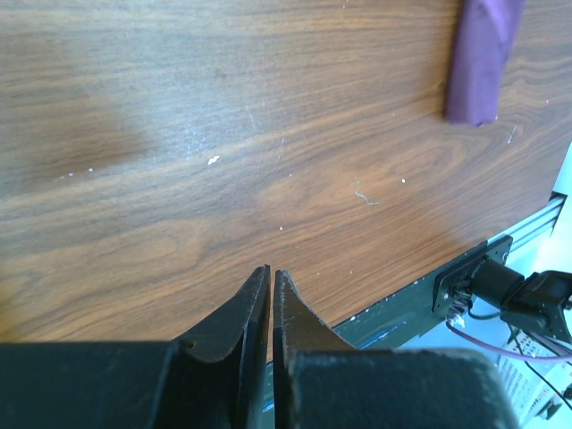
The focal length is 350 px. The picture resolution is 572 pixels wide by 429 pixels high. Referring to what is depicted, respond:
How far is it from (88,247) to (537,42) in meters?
0.505

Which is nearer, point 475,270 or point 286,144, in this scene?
point 286,144

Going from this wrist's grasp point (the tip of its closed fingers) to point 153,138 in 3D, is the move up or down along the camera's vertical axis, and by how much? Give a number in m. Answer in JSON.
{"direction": "up", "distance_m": 0.072}

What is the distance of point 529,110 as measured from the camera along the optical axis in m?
0.460

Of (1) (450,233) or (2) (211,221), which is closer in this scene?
(2) (211,221)

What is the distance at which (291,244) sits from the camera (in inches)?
12.16

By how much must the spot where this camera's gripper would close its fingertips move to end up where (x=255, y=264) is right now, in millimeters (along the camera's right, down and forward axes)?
(-23, 15, 146)

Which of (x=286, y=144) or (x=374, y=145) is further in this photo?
(x=374, y=145)

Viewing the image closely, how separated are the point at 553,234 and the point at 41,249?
851 mm

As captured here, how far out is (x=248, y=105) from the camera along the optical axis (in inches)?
9.16

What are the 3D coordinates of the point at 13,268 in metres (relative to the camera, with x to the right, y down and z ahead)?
(-0.156, 0.029, 0.193)

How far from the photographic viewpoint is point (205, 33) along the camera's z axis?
19.9 centimetres

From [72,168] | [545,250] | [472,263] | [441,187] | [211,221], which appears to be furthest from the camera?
[545,250]

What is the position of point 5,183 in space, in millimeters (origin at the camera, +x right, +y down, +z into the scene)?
(-146, -17, 175)

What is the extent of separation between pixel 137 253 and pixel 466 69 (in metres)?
0.326

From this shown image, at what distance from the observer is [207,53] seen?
0.205 m

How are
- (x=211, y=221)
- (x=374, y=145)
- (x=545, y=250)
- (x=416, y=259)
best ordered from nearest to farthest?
(x=211, y=221) → (x=374, y=145) → (x=416, y=259) → (x=545, y=250)

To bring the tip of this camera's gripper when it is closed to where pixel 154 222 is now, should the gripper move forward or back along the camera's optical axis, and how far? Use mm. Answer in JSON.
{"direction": "forward", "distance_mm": 80}

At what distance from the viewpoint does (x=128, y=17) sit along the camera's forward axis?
0.176 metres

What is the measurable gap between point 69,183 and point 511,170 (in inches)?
21.42

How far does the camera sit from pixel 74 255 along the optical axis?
208 millimetres

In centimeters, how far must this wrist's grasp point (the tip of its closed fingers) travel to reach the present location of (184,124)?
12.0

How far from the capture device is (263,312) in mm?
99

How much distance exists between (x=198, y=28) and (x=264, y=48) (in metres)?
0.044

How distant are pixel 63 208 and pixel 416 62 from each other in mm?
294

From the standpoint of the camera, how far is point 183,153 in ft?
0.726

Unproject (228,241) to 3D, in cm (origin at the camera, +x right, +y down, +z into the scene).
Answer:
(-4.9, 1.9, 26.9)
